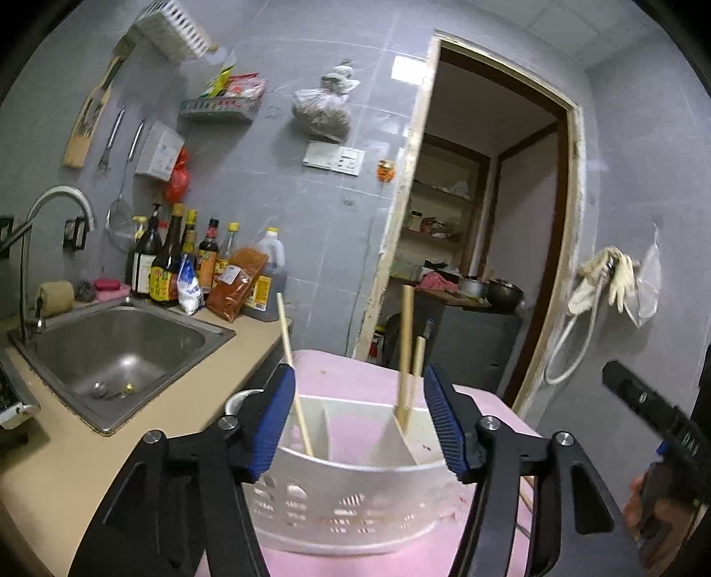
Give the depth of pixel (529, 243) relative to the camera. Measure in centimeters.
132.0 cm
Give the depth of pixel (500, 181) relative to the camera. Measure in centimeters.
177.0 cm
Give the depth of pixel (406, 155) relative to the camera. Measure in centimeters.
75.3 cm
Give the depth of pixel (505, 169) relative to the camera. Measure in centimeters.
170.2 cm
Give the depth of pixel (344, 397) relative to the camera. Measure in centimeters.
42.8 cm
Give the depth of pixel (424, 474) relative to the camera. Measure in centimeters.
14.1 cm
